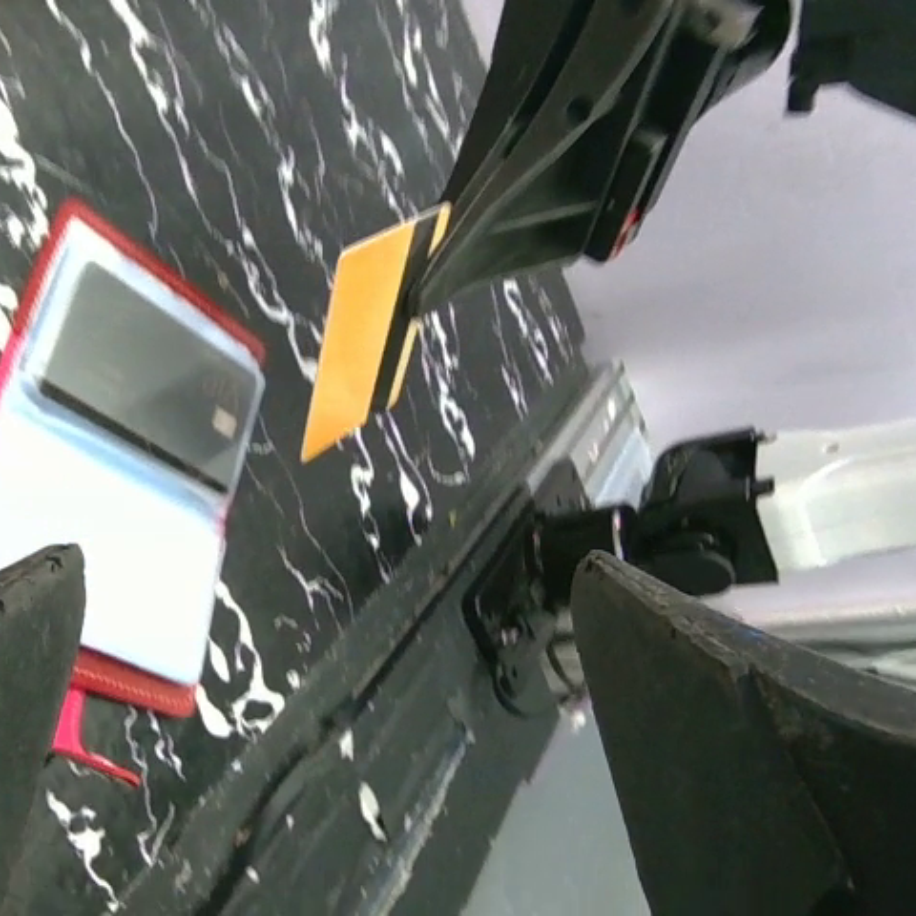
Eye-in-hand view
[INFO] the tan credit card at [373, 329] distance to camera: 270 mm
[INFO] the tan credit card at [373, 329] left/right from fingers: right 14 mm
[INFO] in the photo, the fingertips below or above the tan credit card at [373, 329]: below
